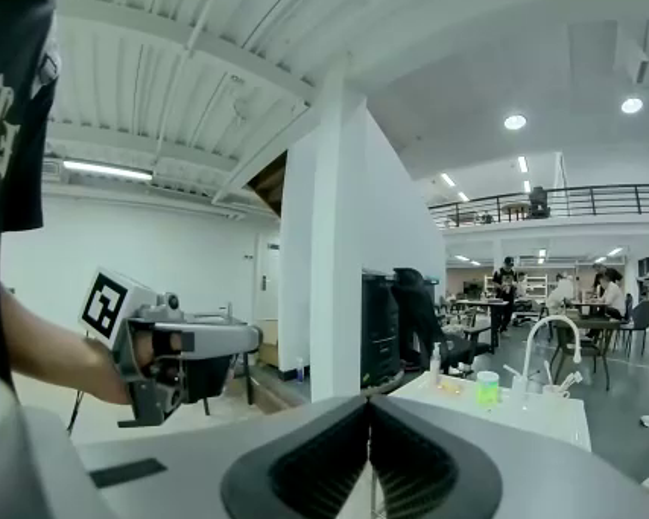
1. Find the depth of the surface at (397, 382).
1.76 m.
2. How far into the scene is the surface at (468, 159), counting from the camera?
5.41 m.
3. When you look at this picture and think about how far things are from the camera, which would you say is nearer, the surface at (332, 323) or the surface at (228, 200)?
The surface at (332, 323).
